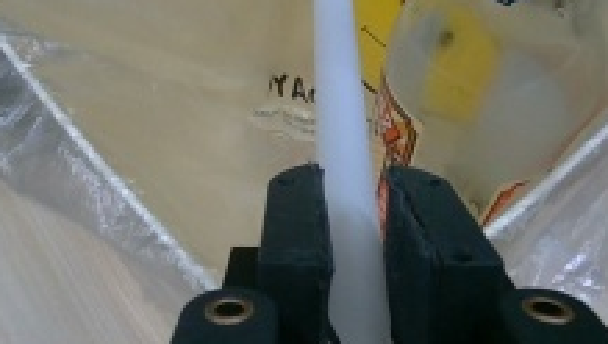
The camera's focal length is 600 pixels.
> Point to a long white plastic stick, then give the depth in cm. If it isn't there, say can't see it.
<342, 120>, 13 cm
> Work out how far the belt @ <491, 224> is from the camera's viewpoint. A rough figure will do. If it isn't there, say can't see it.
can't see it
